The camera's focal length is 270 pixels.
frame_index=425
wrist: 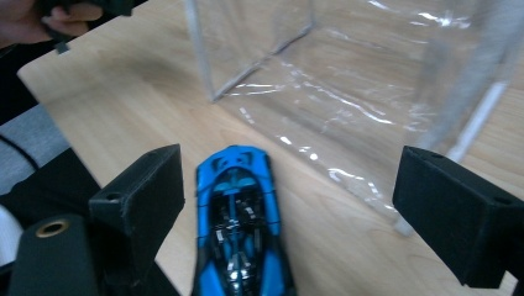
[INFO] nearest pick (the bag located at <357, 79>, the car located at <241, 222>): the car
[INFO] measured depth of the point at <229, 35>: 43 cm
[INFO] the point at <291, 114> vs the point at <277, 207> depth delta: 9 cm
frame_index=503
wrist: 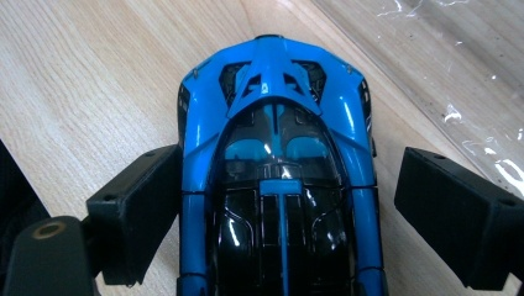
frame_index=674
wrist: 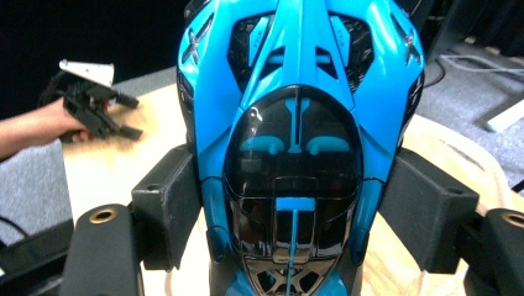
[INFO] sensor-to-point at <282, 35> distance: 7 cm
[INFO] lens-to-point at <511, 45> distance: 168 cm
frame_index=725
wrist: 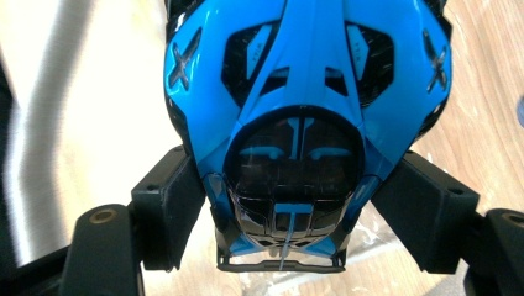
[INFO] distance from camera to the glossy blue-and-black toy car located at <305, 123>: 6 cm
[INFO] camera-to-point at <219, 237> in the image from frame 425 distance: 19 cm
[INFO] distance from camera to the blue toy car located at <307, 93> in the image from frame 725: 6 cm
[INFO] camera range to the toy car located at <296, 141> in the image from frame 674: 7 cm
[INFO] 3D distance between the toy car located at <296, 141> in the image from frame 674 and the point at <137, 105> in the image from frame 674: 56 cm
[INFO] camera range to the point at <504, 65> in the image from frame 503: 12 cm
